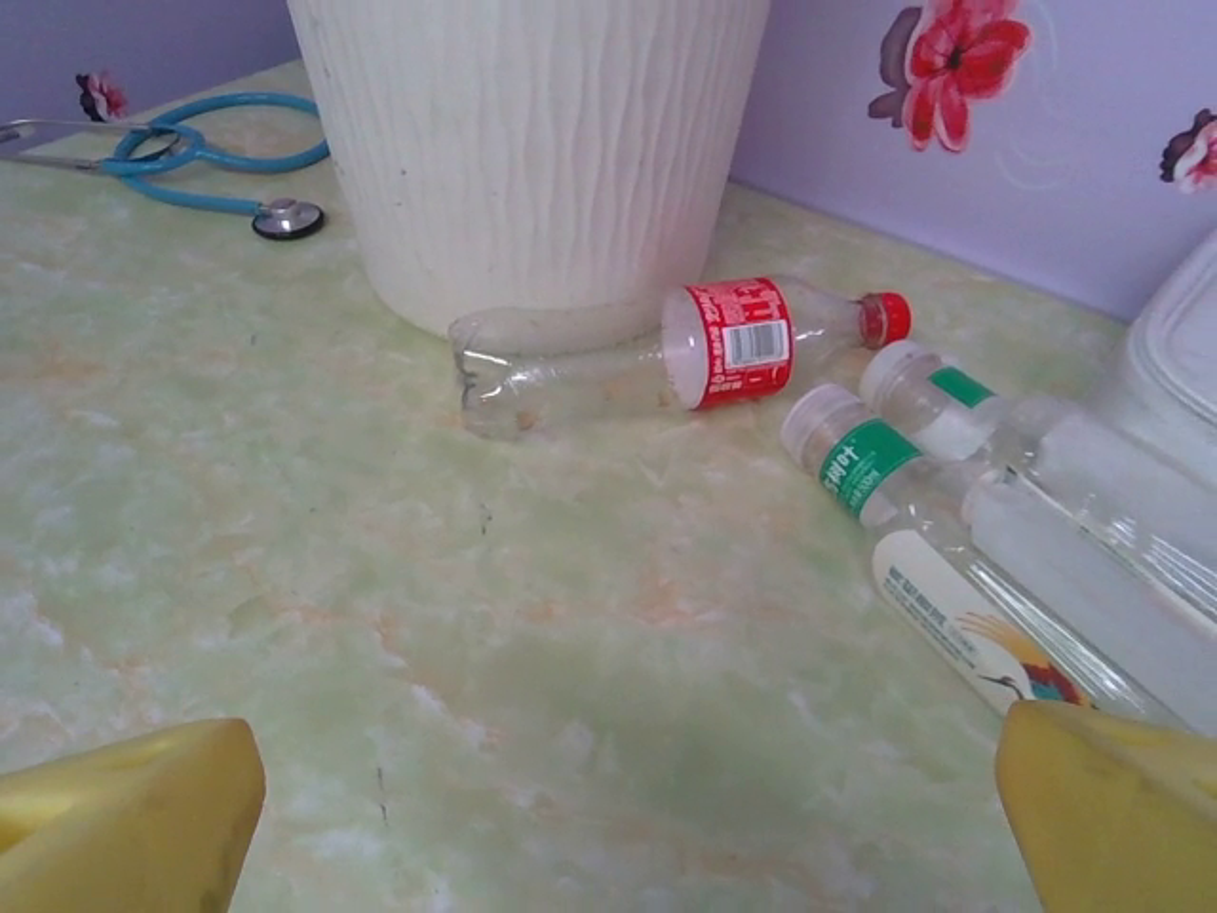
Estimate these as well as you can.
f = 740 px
* **object width the green label at (871, 451):** 26 mm
* **est. length of the green label at (871, 451):** 38 mm
* **range to the green label at (871, 451):** 317 mm
